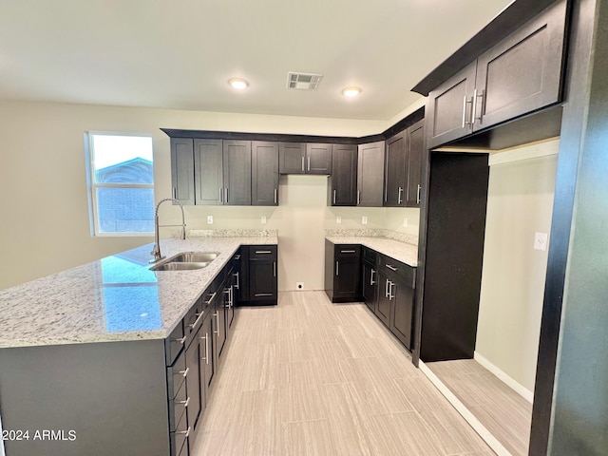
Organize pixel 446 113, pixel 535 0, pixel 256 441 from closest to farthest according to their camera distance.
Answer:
pixel 535 0
pixel 256 441
pixel 446 113

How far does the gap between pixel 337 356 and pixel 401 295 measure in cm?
86

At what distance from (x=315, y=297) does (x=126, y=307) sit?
2.92m

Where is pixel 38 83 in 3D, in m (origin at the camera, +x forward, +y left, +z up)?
(2.81, 3.03, 1.66)

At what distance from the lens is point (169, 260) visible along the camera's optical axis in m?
2.33

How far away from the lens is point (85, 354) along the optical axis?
98cm

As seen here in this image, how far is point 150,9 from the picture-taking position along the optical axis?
1745 millimetres

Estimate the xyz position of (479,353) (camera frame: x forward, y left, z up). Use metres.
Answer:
(2.26, -1.61, -1.16)

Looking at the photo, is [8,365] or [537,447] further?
[537,447]

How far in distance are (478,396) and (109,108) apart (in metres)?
5.29

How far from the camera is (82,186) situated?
11.6 feet

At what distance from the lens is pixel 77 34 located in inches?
78.6

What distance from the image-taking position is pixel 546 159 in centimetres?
171

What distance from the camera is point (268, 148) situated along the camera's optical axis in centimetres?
350

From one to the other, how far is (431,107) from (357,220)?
2.22 meters

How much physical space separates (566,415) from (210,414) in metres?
1.94

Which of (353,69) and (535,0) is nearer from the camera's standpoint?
(535,0)

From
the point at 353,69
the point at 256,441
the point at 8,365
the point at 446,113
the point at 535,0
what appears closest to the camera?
the point at 8,365

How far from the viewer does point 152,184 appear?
3664 millimetres

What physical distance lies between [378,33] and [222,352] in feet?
10.1

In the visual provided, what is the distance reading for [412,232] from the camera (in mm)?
3297

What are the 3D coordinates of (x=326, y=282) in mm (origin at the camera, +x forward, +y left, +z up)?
(3955, -359, -879)

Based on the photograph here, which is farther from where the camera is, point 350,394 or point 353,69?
point 353,69
